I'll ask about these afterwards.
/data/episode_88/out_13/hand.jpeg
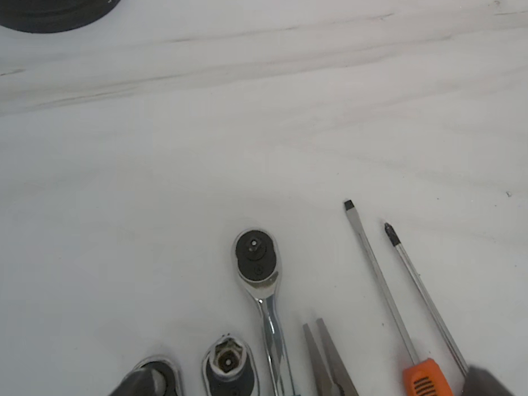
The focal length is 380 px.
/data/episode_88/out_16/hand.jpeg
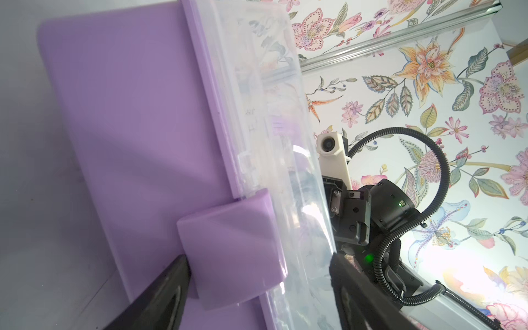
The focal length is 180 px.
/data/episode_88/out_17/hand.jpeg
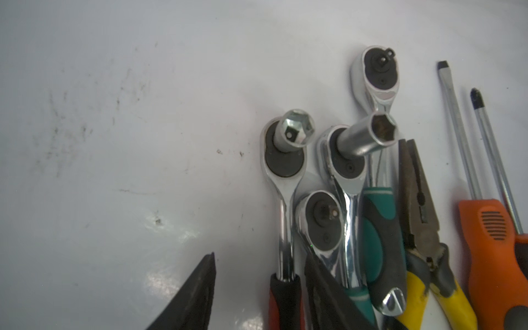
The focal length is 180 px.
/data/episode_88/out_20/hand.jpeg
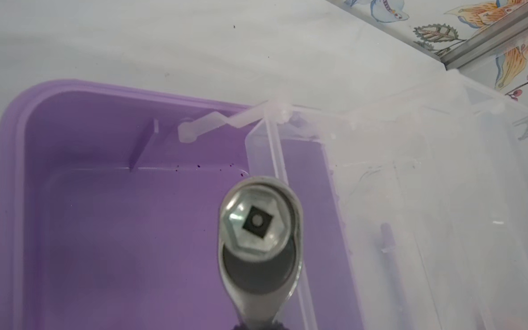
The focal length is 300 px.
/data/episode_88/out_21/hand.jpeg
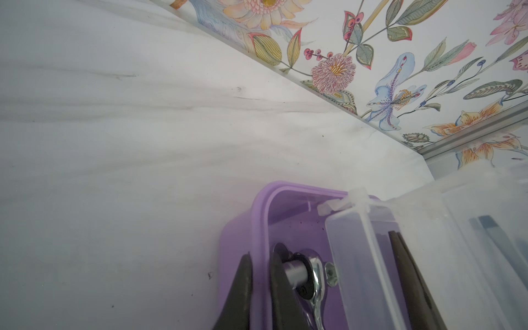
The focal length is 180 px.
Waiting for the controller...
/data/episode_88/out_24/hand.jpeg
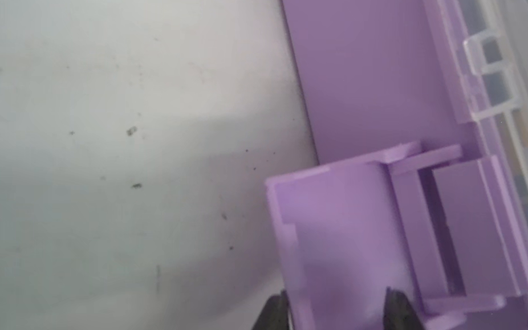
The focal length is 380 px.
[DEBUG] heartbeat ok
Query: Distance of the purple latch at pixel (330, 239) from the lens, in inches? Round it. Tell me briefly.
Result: Estimated at 4 inches.
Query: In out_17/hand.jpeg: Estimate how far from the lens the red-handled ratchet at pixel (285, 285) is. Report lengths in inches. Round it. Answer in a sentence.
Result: It's 4 inches away.
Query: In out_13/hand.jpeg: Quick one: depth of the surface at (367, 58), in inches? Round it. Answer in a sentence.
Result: The camera is 12 inches from the surface at (367, 58).
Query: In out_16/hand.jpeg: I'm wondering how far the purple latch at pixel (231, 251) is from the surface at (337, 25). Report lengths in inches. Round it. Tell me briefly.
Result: Roughly 28 inches in a straight line.
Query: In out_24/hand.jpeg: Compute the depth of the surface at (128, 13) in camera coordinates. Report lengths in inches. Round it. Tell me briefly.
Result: Close to 5 inches.
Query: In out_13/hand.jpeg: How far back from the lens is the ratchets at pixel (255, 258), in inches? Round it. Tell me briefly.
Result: Around 9 inches.
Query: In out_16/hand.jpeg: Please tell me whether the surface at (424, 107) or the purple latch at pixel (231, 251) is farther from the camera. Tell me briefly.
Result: the surface at (424, 107)
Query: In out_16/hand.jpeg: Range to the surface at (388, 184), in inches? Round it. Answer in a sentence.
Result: The camera is 11 inches from the surface at (388, 184).
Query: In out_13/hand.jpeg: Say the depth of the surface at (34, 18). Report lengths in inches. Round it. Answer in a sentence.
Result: Its depth is about 12 inches.
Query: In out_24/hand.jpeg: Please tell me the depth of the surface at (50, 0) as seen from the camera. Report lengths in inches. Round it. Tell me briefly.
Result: Around 4 inches.
